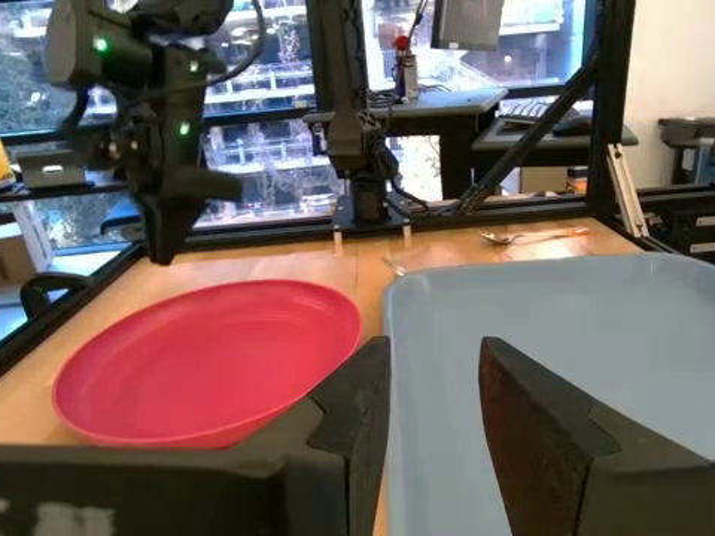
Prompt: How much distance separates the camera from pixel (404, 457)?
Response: 31.1cm

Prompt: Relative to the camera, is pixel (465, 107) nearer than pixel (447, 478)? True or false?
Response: false

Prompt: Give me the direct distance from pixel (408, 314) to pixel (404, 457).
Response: 20.0cm

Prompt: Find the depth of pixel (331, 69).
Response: 65.3cm

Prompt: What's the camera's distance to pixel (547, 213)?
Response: 75.9cm

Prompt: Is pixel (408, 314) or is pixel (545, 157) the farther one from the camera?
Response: pixel (545, 157)

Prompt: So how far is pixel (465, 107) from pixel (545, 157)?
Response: 23.4cm

